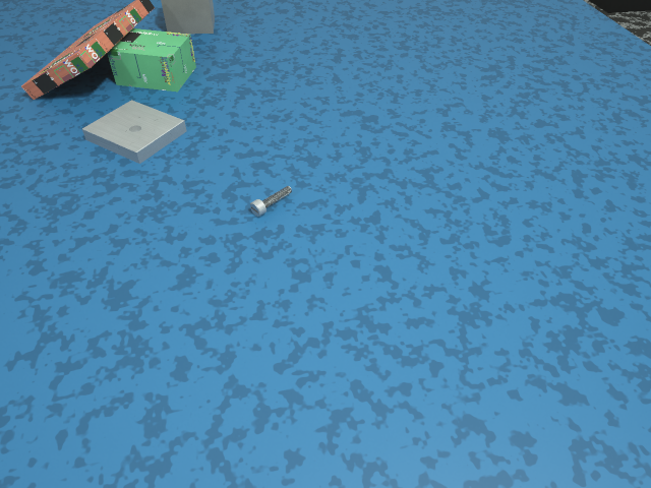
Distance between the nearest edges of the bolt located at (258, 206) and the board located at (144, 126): 10.8 cm
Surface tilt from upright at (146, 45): 90 degrees
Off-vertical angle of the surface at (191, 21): 0 degrees
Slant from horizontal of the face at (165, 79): 90 degrees
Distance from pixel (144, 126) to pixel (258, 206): 14.1 cm
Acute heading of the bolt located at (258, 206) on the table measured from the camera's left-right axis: 46 degrees
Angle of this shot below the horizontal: 46 degrees
